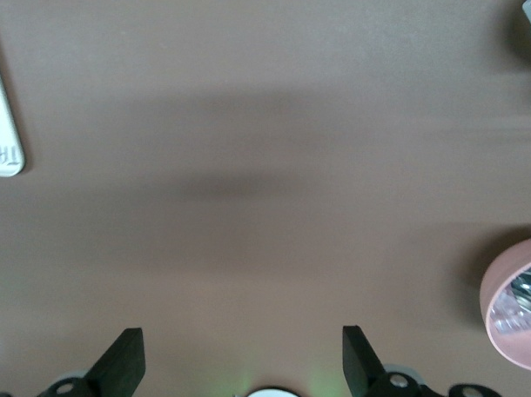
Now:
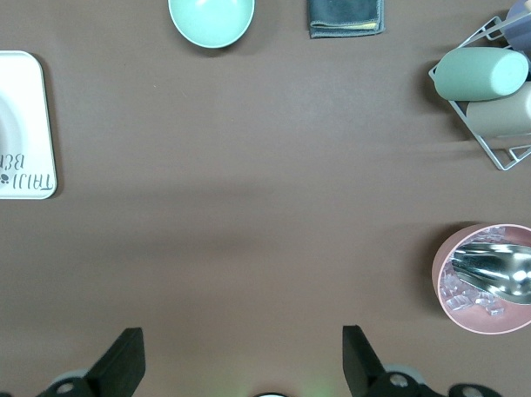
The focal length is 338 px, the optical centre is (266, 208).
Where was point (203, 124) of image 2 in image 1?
[189, 86]
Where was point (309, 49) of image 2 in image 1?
out of view
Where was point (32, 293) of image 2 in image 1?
[21, 272]
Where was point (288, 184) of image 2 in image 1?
[300, 167]
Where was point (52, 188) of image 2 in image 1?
[20, 163]
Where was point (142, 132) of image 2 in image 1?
[114, 96]
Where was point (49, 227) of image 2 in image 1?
[25, 205]
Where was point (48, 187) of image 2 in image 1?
[15, 161]
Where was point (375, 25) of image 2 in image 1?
out of view
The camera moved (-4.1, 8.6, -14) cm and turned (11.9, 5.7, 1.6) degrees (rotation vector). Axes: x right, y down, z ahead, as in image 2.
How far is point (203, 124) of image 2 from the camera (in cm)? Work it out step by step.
Match in image 1: (189, 86)
Lens distortion: small
Corrected for the turn = (189, 86) rotated by (-11.9, -5.7, -1.6) degrees = (155, 161)
Disparity in x = 155 − 203 = -48 px
Pixels from centre = 155 − 266 = -111 px
Depth = (focal length × move right − pixels from centre × move ahead) ÷ disparity = (338 × (-4.1) − (-111) × (-14)) ÷ (-48) = (-1385.8 − 1554) ÷ (-48) = -2939.8 ÷ (-48) = 61.2 cm
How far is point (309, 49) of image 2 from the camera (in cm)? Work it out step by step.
Match in image 1: out of view, so can't triangulate
Estimated depth ≈ 57.7 cm
